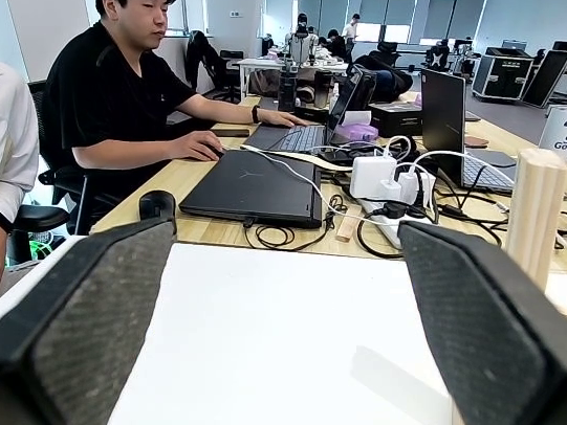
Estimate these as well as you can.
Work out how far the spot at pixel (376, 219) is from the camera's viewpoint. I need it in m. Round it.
Depth: 0.57 meters.
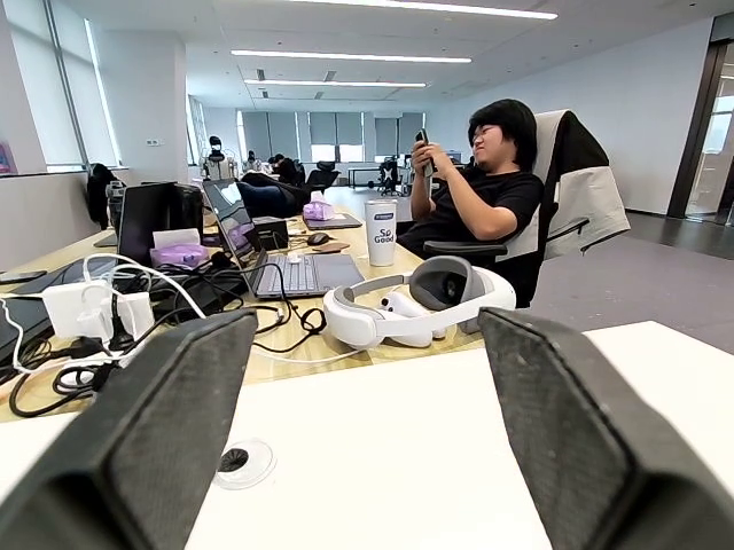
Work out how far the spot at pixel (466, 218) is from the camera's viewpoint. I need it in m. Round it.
Depth: 1.04 meters.
